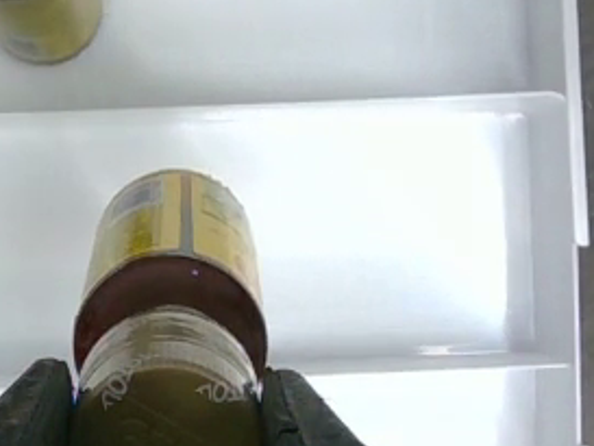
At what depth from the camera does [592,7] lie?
0.405 meters

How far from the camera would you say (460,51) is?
1.297ft

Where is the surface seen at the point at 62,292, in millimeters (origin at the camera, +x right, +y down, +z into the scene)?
(-95, 28, 371)

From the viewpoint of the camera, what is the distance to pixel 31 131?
36.9cm

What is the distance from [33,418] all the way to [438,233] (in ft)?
0.982

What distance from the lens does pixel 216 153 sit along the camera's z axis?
14.98 inches

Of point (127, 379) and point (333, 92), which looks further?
point (333, 92)

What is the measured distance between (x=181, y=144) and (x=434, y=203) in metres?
0.105

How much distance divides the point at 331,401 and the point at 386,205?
8.3cm

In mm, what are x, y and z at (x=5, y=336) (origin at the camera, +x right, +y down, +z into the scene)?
(-118, 46, 367)

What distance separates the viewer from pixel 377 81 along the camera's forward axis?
15.36 inches

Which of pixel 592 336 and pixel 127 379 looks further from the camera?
pixel 592 336

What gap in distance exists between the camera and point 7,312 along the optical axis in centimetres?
36.7

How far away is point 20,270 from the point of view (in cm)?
36.8

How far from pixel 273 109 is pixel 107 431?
0.258 meters

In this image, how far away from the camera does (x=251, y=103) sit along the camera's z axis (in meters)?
0.367

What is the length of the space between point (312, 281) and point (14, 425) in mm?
283

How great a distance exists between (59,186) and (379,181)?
0.129 m

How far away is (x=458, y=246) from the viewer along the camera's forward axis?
1.296 ft

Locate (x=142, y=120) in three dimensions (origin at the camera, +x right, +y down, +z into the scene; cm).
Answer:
(-6.2, -4.1, 37.3)
